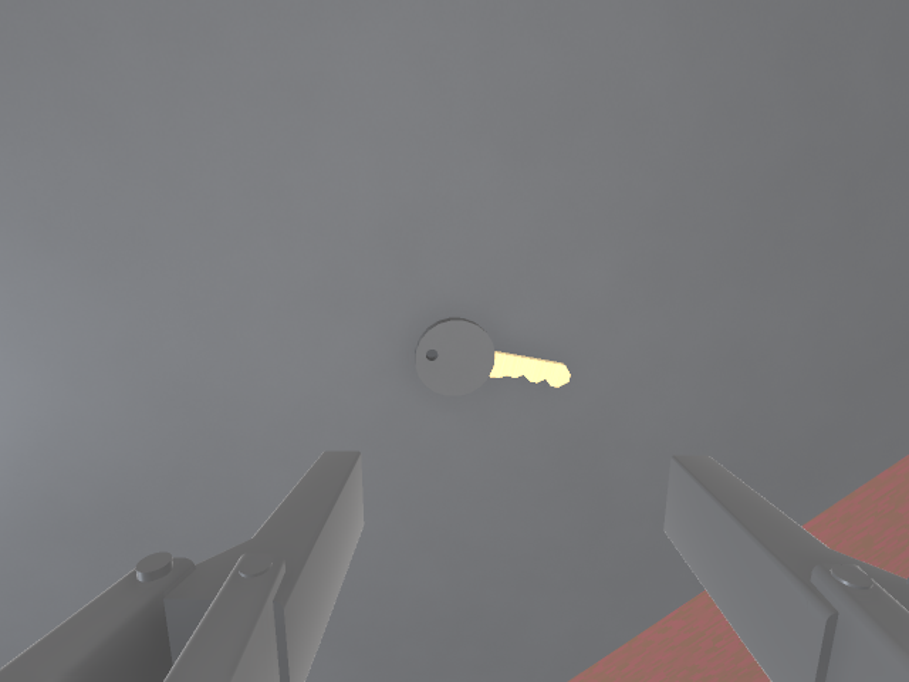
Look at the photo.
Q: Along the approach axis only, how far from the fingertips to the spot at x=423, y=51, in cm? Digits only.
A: 3.5
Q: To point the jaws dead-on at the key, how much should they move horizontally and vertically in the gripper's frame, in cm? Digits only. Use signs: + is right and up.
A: -0.9, 2.3
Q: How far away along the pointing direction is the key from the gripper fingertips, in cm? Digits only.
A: 4.4
